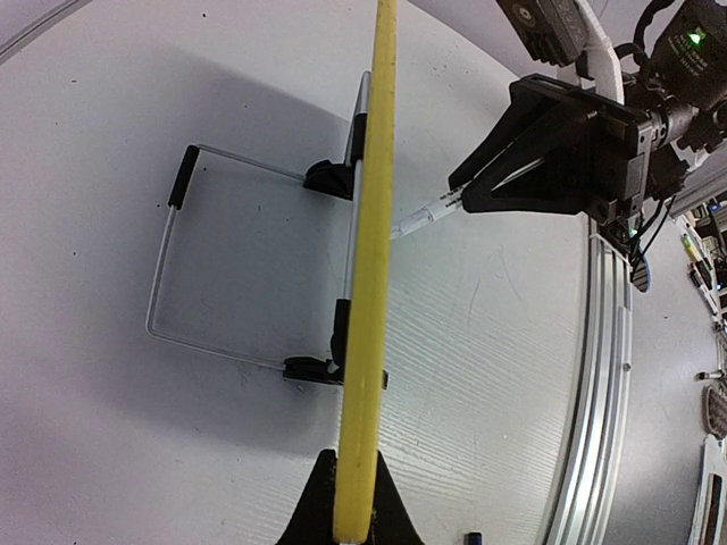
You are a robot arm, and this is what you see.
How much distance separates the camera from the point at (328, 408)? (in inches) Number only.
10.3

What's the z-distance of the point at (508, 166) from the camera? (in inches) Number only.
7.3

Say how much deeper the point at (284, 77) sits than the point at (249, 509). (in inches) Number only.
5.6

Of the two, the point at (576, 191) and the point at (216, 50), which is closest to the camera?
point at (576, 191)

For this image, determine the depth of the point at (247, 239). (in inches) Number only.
11.1

